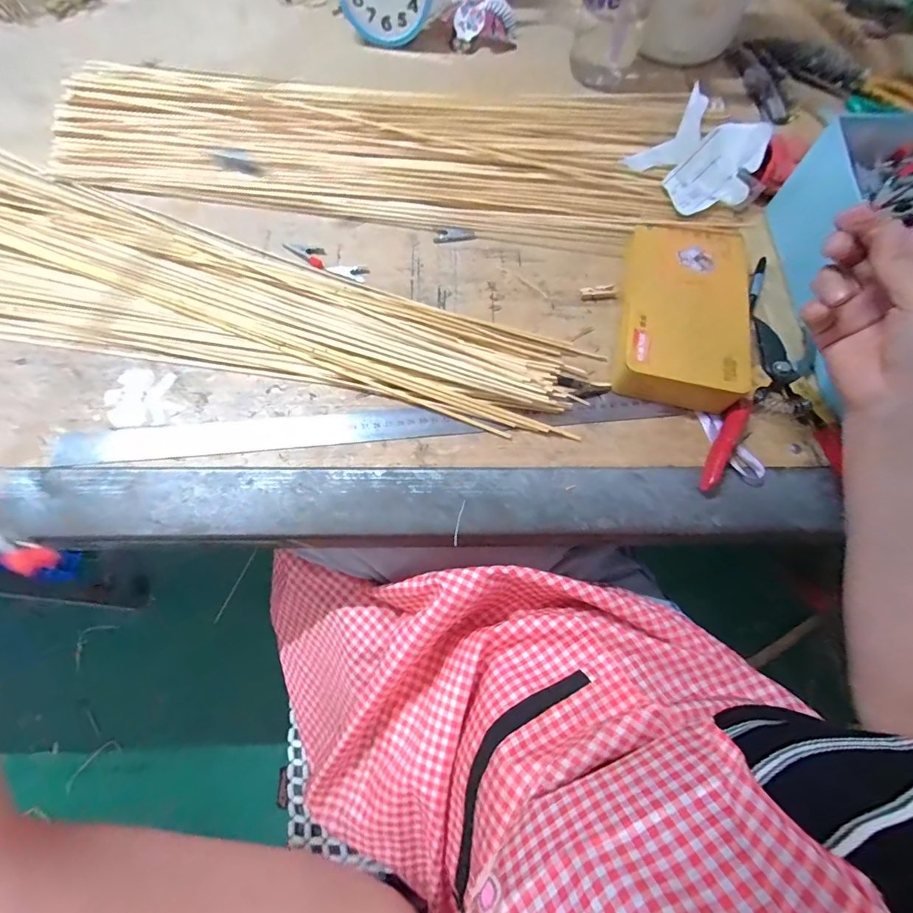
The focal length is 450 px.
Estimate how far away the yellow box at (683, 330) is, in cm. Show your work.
Opposite edges: (683, 227), (683, 409)
Real span ≈ 16.8 cm
Apparent span = 409 - 227 = 182 px
Distance = focal length · real span / apparent span = 450 · 16.8 / 182 = 41.5 cm
